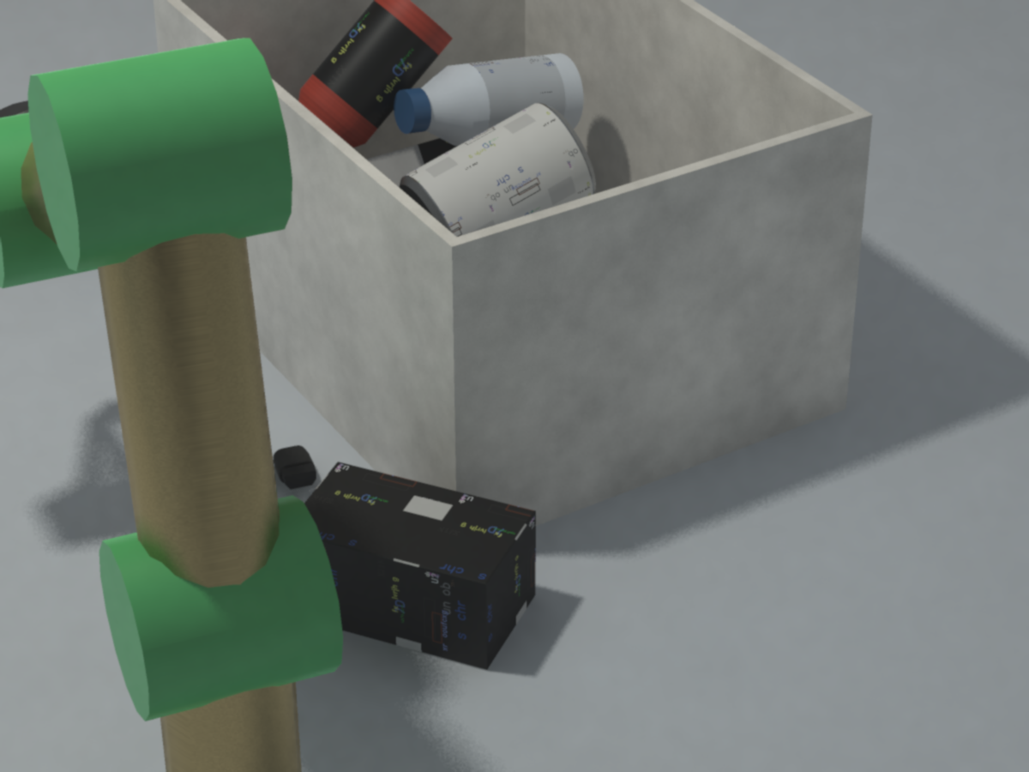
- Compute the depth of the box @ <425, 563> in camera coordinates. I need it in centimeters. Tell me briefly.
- 140 cm, roughly.
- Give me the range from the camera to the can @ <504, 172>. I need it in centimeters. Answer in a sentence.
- The camera is 157 cm from the can @ <504, 172>.
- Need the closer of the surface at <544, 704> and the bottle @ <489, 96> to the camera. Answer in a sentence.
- The surface at <544, 704> is in front.
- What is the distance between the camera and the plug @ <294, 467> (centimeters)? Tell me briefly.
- About 157 cm from the camera.
